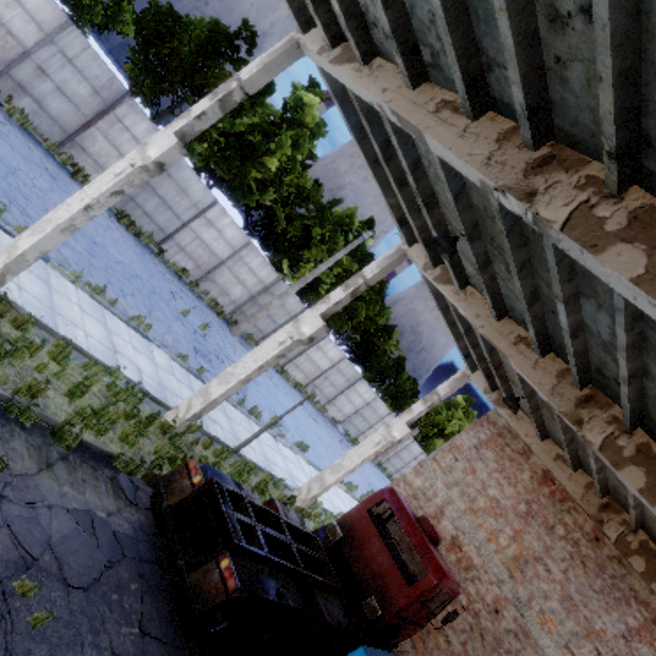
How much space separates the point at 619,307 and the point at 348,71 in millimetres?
5197

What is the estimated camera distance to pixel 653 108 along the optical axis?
4.57 metres

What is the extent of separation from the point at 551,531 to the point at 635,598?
2568mm

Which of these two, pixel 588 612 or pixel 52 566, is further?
pixel 588 612

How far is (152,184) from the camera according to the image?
24320mm

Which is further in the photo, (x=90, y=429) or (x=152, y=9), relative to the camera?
(x=152, y=9)

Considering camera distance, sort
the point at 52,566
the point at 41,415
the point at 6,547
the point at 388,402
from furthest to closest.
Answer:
the point at 388,402 → the point at 41,415 → the point at 52,566 → the point at 6,547

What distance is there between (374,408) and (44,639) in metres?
36.5

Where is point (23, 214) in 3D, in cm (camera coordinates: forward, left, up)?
(1533, 823, 311)

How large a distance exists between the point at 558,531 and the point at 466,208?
11.5m

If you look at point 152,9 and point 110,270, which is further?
point 152,9

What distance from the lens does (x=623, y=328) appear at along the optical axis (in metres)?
7.22

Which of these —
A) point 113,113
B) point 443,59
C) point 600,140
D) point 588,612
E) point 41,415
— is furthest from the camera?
point 113,113

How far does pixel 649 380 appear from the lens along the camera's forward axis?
8289 millimetres

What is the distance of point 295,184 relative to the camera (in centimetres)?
3334

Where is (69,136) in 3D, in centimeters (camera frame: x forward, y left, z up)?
(2166, 993, 740)

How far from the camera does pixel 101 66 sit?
20.6 meters

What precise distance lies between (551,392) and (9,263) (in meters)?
10.2

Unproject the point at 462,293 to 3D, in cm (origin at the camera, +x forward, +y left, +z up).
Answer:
(1285, -310, 81)

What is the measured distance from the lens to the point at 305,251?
33.4 metres

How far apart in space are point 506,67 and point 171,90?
2108cm

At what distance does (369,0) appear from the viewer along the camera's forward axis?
7.47m

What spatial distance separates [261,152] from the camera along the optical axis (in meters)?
26.9
